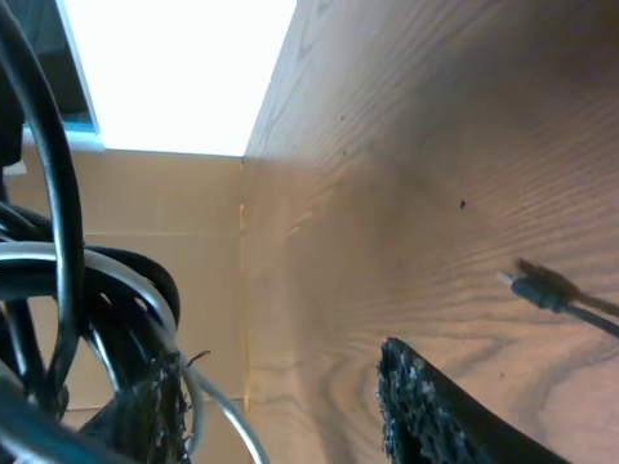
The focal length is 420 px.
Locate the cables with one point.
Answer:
(53, 297)

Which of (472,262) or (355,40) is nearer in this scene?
(472,262)

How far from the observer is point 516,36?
23.4cm

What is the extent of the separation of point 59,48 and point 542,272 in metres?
0.88

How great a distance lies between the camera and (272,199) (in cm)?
76.9

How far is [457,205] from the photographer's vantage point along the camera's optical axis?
27.8 cm

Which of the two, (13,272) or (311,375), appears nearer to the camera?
(13,272)

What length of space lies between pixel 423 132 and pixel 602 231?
152mm

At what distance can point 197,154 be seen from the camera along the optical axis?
1.09m

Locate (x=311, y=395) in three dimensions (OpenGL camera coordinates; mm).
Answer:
(1, -210, -541)

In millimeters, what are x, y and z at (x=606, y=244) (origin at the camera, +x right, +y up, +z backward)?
(124, -5, -188)

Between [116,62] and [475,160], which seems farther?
[116,62]

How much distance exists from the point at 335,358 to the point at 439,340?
0.628 feet

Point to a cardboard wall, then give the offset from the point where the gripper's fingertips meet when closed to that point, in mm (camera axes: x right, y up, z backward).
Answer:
(195, 259), offset (-271, -33, -909)

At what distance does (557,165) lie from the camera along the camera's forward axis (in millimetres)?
210

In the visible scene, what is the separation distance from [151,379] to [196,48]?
77.9 centimetres

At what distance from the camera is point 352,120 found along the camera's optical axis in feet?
1.43

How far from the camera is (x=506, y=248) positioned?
24.0 centimetres

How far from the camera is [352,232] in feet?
1.41
